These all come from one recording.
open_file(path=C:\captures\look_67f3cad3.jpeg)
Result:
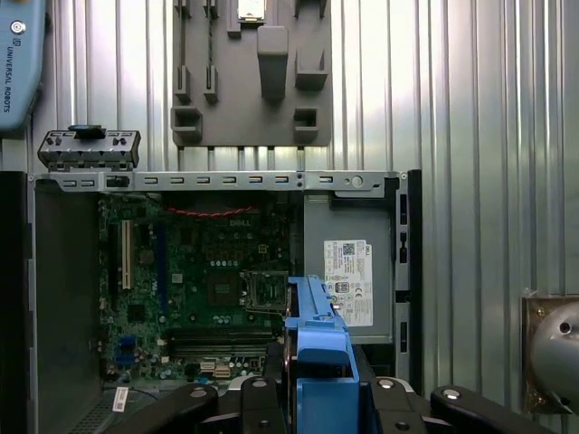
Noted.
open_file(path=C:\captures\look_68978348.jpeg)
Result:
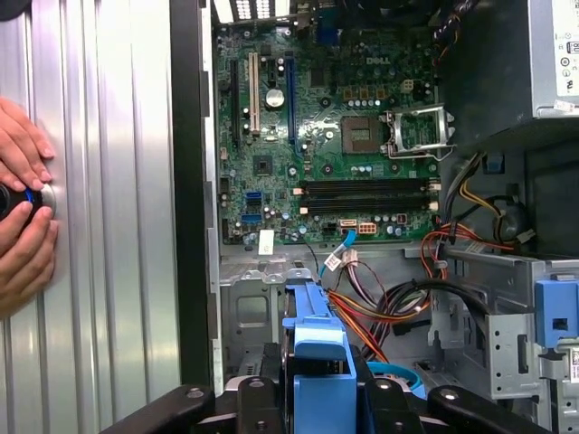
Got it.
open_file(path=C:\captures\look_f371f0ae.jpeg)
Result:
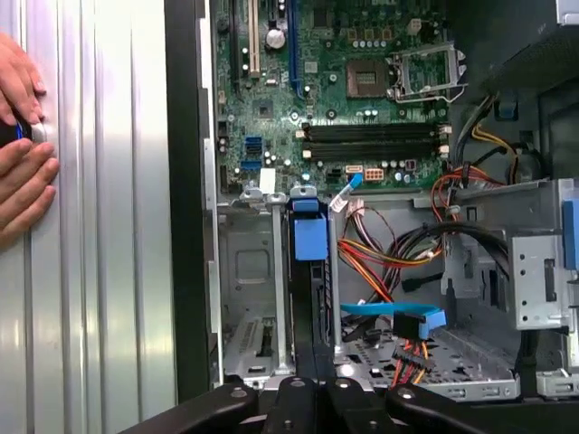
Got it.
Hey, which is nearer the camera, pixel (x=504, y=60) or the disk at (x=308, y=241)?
the disk at (x=308, y=241)
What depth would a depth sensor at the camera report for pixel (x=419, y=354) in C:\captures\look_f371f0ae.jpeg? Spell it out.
twenty-three centimetres
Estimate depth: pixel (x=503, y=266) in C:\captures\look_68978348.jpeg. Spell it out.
twenty-nine centimetres
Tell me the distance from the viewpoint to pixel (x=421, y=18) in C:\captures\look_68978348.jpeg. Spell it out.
thirty-four centimetres
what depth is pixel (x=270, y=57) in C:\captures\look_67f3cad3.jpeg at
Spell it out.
thirty-four centimetres
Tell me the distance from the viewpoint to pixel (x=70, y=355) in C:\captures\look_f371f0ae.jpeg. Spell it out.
thirty-nine centimetres
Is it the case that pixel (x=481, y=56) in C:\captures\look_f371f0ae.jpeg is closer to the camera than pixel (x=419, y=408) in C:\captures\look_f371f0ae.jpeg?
no
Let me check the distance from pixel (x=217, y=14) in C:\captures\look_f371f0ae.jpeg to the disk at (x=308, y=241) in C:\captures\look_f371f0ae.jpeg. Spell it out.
twenty-nine centimetres
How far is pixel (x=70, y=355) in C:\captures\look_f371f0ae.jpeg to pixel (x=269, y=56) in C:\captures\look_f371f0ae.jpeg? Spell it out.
thirty-nine centimetres
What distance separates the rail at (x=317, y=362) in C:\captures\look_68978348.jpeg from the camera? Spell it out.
twelve centimetres
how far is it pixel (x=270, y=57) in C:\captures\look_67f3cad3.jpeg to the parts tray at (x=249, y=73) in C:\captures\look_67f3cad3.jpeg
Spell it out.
fourteen centimetres
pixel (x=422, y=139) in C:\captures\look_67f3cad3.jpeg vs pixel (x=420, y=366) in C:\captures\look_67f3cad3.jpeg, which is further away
pixel (x=422, y=139) in C:\captures\look_67f3cad3.jpeg
